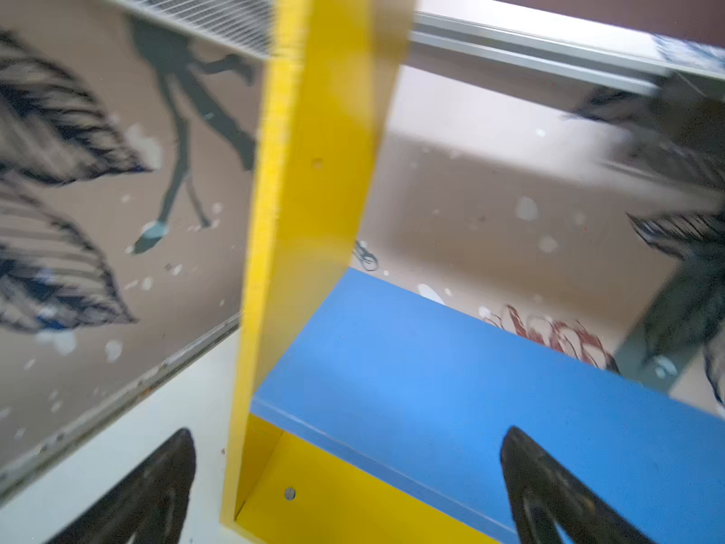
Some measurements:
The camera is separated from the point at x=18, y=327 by 24 cm.
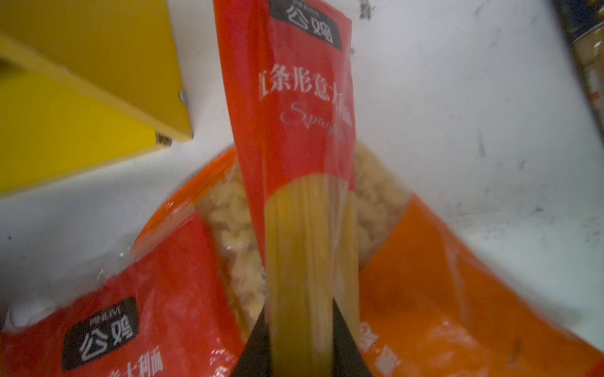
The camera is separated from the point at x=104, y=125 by 19 cm.
